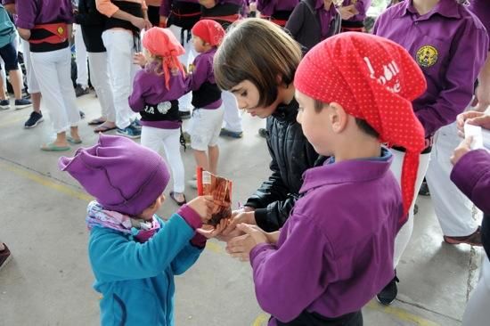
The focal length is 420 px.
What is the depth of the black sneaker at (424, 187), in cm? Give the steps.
Edges: (424, 179), (424, 195)
Actual size parallel to the image plane: about 15.3 cm
Size in pixels = 195 - 179 = 16 px
Distance = focal length * actual size / size in pixels = 420 * 15.3 / 16 = 401.6 cm
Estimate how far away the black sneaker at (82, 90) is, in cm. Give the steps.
Edges: (75, 90), (89, 90)
Actual size parallel to the image plane: about 21.9 cm
Size in pixels = 89 - 75 = 14 px
Distance = focal length * actual size / size in pixels = 420 * 21.9 / 14 = 657.0 cm
